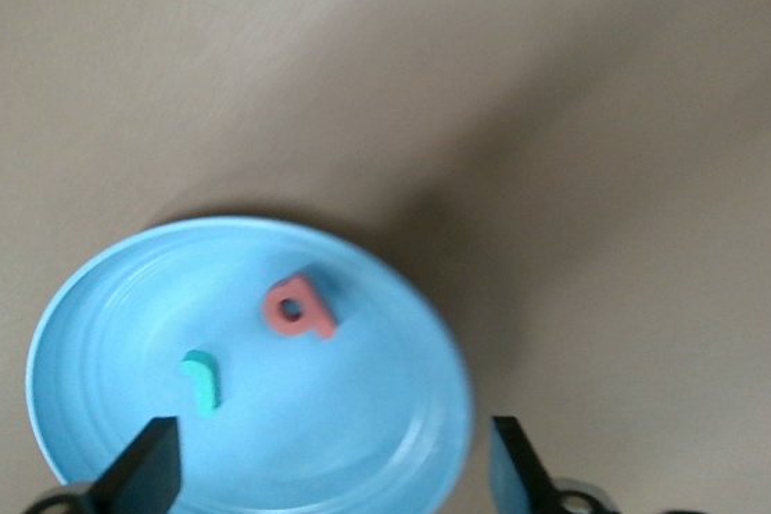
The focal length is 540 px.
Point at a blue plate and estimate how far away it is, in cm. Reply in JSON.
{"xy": [330, 448], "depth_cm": 25.8}
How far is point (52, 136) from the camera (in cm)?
21.7
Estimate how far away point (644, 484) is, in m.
0.277
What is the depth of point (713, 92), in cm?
21.1
